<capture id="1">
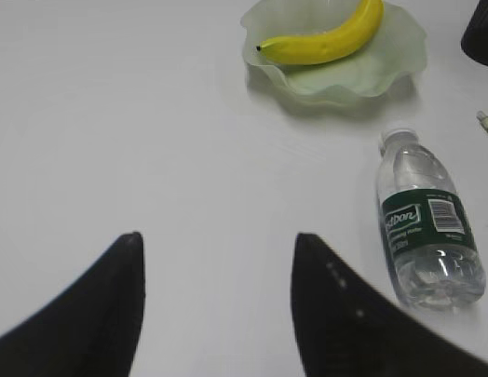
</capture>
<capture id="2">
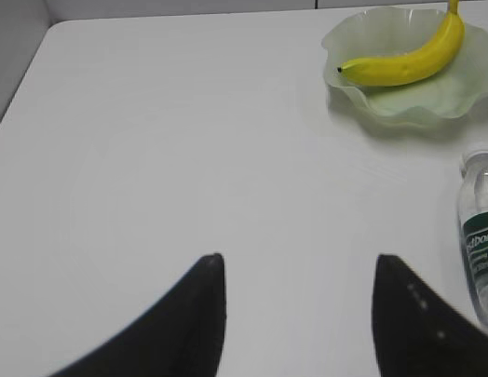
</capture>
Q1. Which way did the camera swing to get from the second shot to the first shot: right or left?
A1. Right.

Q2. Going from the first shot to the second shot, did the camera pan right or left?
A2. Left.

